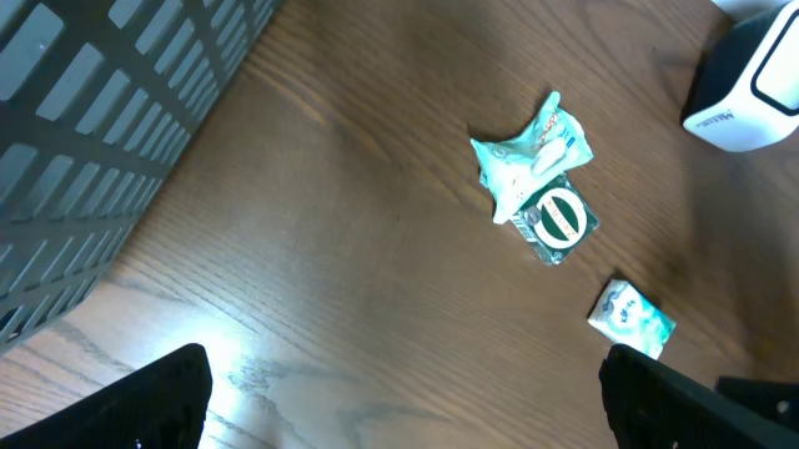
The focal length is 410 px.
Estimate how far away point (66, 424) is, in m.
0.062
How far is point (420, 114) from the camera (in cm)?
36.8
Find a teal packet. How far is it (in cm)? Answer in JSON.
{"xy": [522, 161], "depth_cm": 35.1}
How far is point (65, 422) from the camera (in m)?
0.063
